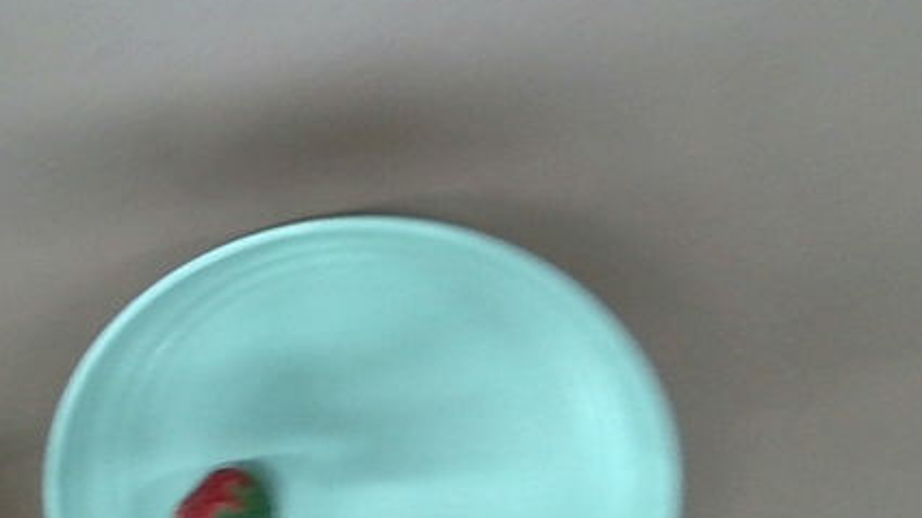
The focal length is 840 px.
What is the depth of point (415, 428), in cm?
27.9
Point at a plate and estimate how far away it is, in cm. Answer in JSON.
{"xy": [443, 408], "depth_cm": 27.6}
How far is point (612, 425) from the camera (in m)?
0.27
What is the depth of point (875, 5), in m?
0.24
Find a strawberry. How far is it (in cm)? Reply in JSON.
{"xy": [226, 516], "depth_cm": 26.5}
